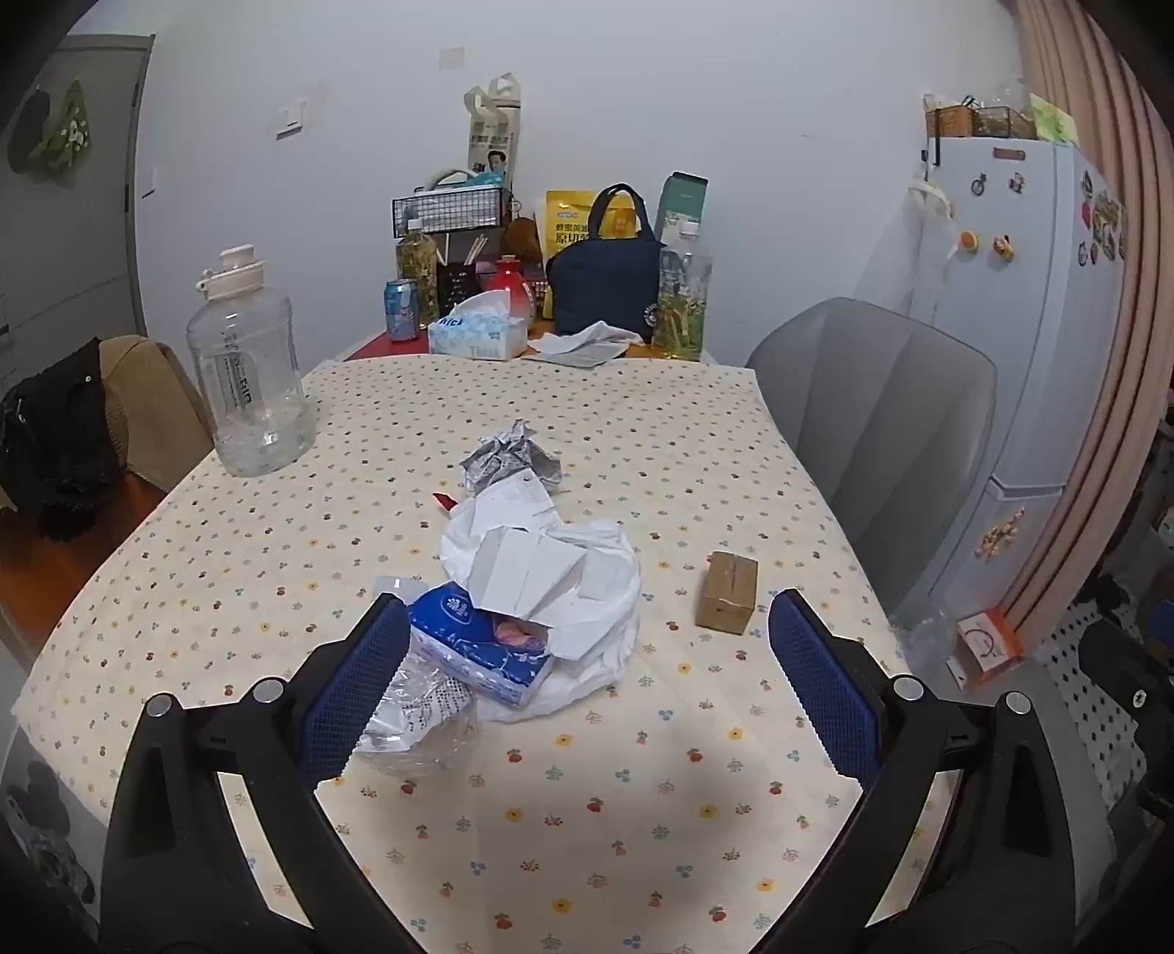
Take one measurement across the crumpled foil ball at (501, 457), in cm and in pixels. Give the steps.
True span ≈ 6.8 cm
Opposite edges: (462, 461), (549, 454)
Span in the image = sqrt((549 - 462)^2 + (461 - 454)^2) = 87 px
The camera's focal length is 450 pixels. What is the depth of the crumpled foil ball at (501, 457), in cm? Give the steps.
Depth = focal length * true span / span in the image = 450 * 6.8 / 87 = 35.2 cm
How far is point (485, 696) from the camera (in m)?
0.204
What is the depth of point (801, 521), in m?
0.358
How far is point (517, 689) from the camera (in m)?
0.187
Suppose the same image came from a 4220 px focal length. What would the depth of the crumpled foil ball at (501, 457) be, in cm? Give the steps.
Depth = focal length * true span / span in the image = 4220 * 6.8 / 87 = 329.8 cm
